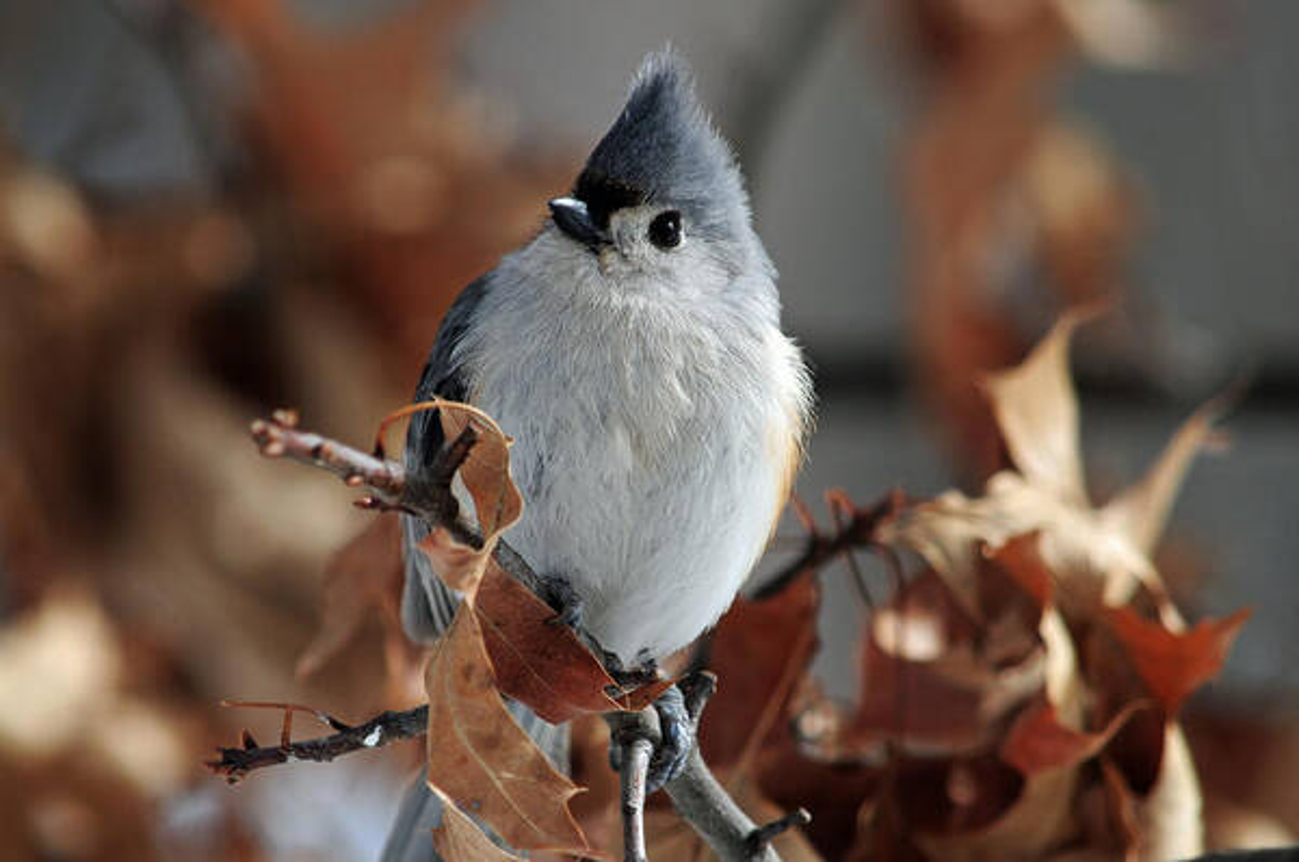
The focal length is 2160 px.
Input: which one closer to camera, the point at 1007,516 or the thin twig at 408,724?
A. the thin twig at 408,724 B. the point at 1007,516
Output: A
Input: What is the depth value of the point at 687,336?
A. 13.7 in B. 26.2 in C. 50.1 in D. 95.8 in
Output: A
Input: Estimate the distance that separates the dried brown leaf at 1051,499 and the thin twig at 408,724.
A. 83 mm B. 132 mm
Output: B
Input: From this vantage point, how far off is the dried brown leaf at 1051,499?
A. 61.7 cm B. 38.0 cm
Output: B
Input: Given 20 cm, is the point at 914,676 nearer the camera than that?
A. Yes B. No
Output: B
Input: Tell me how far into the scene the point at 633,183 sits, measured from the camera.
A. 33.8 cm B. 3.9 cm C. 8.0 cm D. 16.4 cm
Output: A
